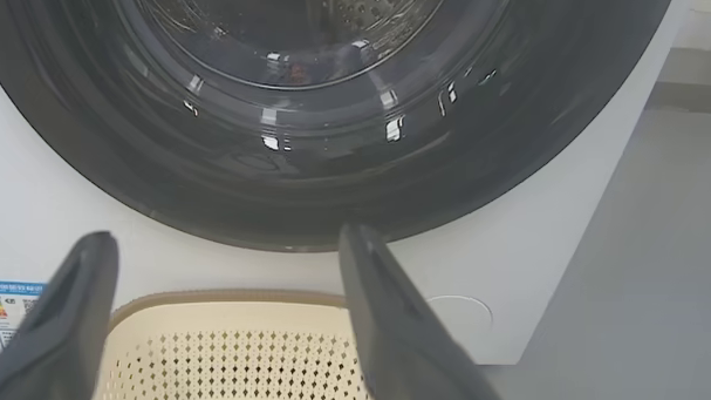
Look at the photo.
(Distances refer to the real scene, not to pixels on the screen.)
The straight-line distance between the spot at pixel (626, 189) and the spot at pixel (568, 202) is 22.6 inches.
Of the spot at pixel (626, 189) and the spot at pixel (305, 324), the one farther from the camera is the spot at pixel (626, 189).
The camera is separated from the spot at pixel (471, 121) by 17.3 inches.
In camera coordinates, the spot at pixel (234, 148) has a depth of 16.7 inches.
